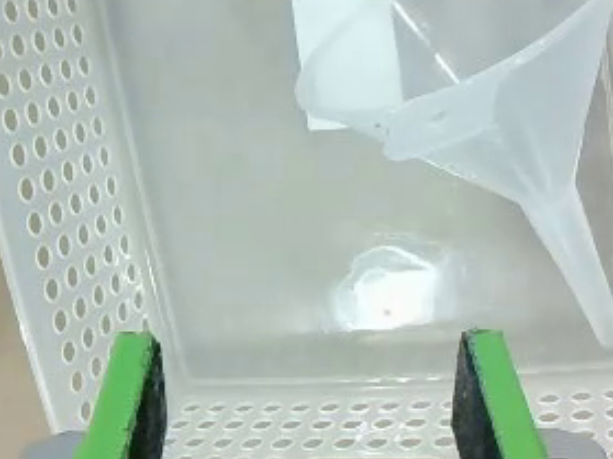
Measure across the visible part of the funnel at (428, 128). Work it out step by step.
True span ≈ 10.0 cm
Endpoints: (311, 127), (586, 130)
Span in the image = sqrt((586 - 311)^2 + (130 - 127)^2) = 275 px
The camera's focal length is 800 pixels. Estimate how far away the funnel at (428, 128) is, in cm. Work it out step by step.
Depth = focal length * true span / span in the image = 800 * 10.0 / 275 = 29.1 cm
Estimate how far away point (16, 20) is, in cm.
26.5
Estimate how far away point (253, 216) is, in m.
0.313
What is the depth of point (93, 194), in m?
0.298
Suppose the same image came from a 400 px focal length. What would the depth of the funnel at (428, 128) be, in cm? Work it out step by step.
Depth = focal length * true span / span in the image = 400 * 10.0 / 275 = 14.5 cm
